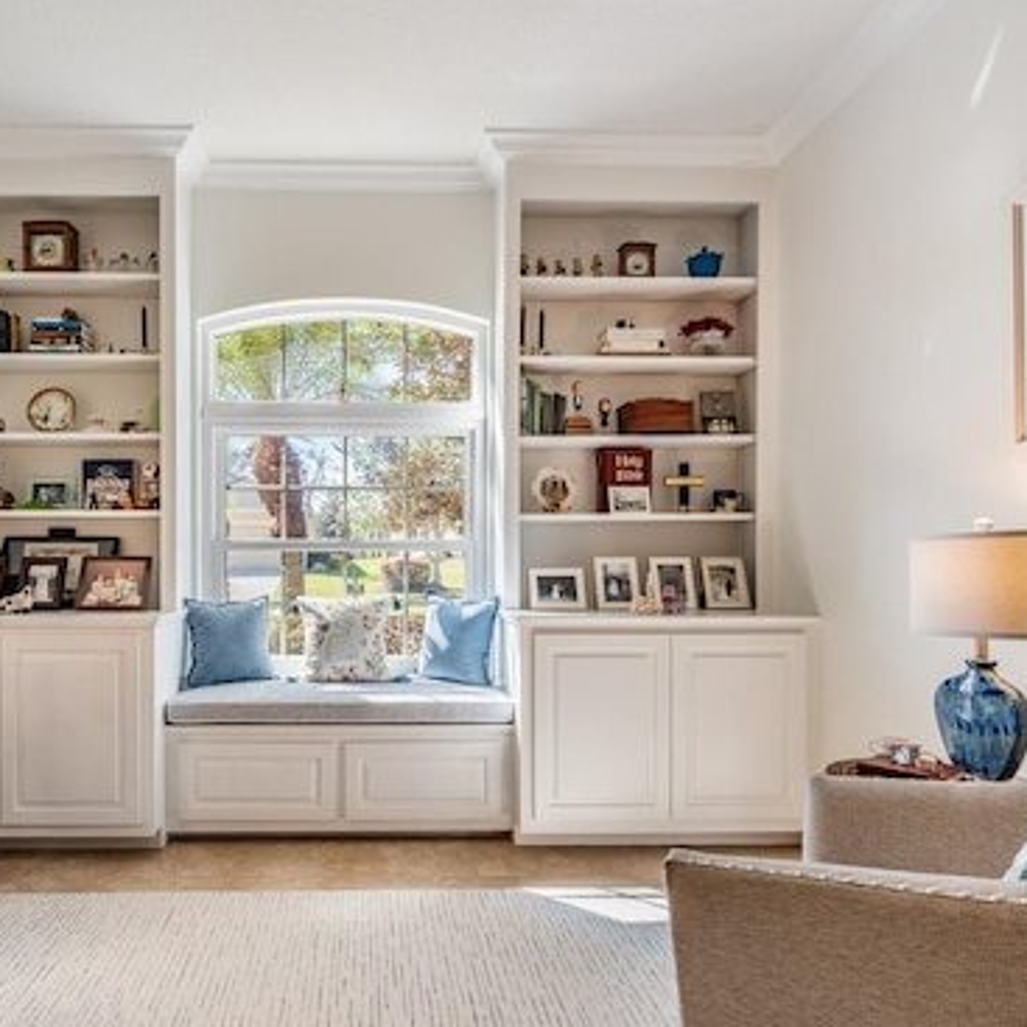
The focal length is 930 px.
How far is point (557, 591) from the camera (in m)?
4.141
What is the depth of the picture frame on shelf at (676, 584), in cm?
408.2
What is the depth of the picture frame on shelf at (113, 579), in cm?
402.3
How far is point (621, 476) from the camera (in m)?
4.145
